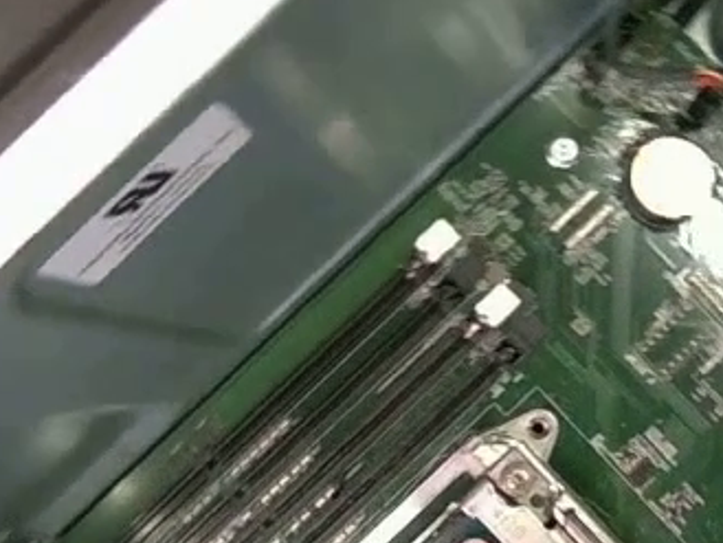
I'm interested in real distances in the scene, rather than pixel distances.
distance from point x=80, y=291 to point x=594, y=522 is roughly 0.14 m
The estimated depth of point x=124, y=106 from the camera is 0.07 m.
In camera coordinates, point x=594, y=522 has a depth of 0.20 m.
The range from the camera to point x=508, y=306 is 0.20 m.
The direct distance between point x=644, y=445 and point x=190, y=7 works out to 0.17 m.
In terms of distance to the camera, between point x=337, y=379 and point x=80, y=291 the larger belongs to point x=337, y=379.
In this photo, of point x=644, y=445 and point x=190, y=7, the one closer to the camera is point x=190, y=7.
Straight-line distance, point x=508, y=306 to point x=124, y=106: 0.14 m.
